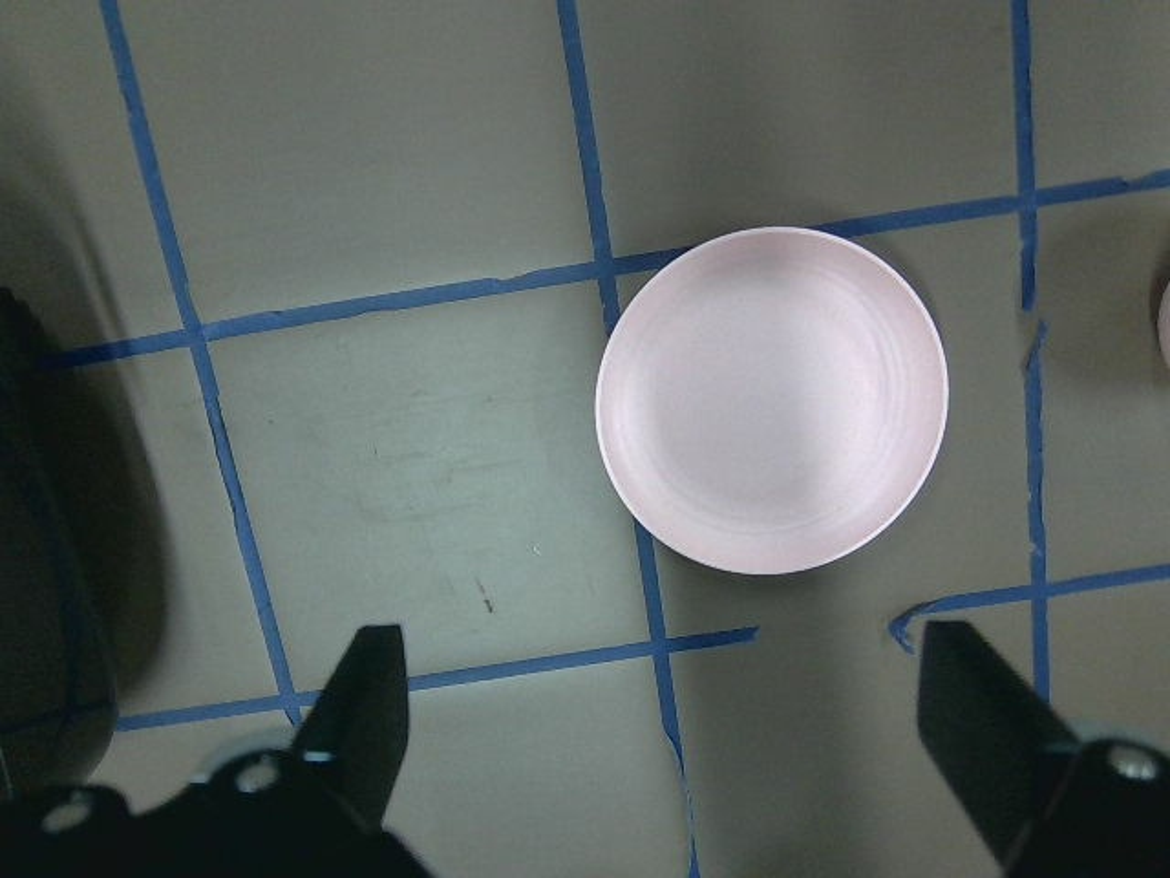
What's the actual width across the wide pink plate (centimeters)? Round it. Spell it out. nineteen centimetres
